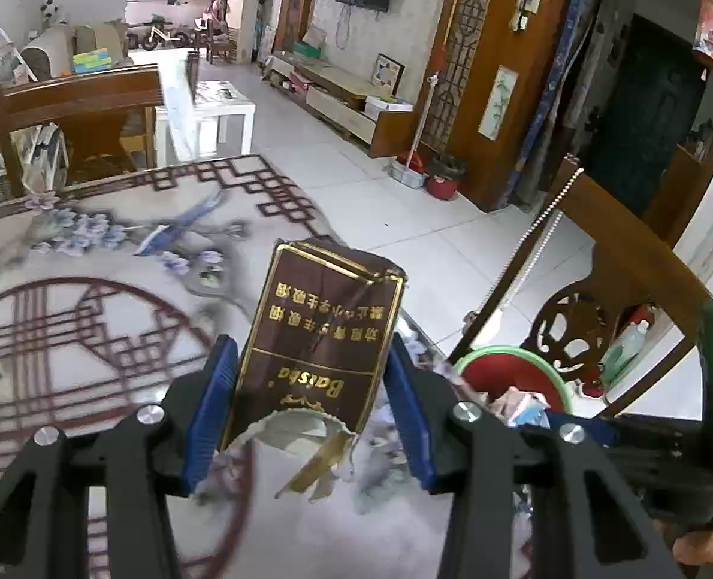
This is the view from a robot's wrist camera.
farther item, the point at <186, 167> vs the point at <332, 21> ... The point at <332, 21>.
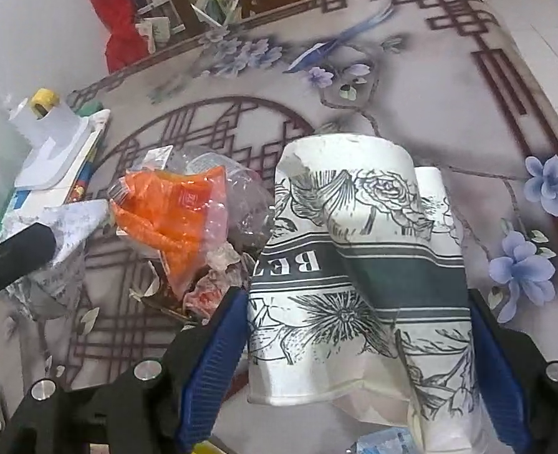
farther item, the point at <164, 120> vs the point at <364, 104> ... The point at <164, 120>.
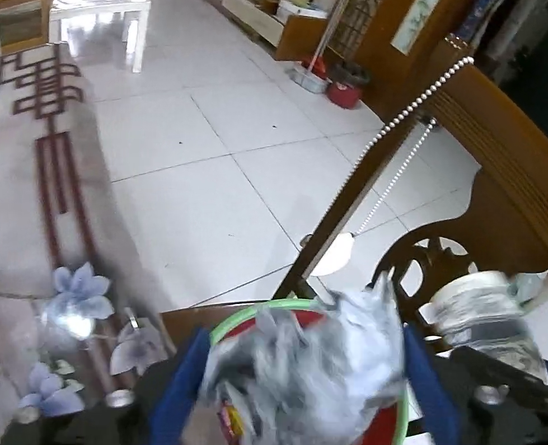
farther item, the point at <313, 261> vs the point at <283, 68> ... The point at <283, 68>.
